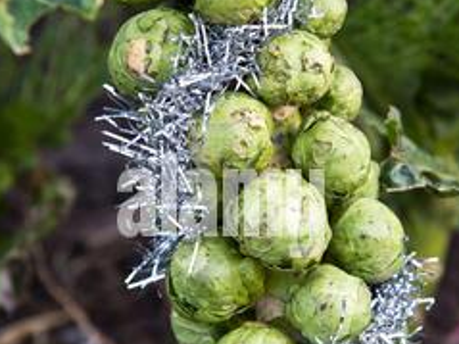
> does the green brussels sprout at (283, 221) sit further than 100 centimetres away from the lens
Return a boolean.
False
> Compute the depth of the tinsel garland at (202, 87) in camera coordinates. (in centimetres) Number only.
68.0
> How long would a straight line from the green brussels sprout at (283, 221) to the tinsel garland at (202, 87) be? (in centimetres) Number only.
6.1
> Now find how far the surface at (287, 148) is from the surface at (333, 279). (in centimetres) Number only.
5.5
> How far away does the surface at (227, 302) sit from the point where this was shot? (in centimetres) Number only.
68.4
> Range to the surface at (287, 148)? (in centimetres) Number only.
70.2
